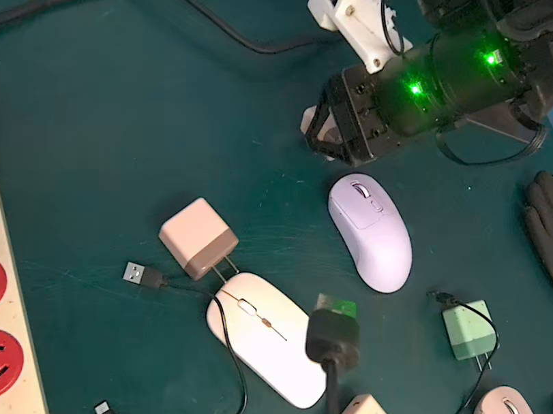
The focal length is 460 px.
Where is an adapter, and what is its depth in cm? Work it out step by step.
Position in the image: (200, 241)
Opposite edges: (178, 213), (217, 262)
Apparent size = √((217 − 178)² + (262 − 213)²) = 63 px
Actual size ≈ 4.4 cm
Depth = focal length × actual size ÷ apparent size = 460 × 4.4 ÷ 63 = 32.1 cm
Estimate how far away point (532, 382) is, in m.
0.47
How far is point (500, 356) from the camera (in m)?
0.46
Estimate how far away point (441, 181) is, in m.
0.51
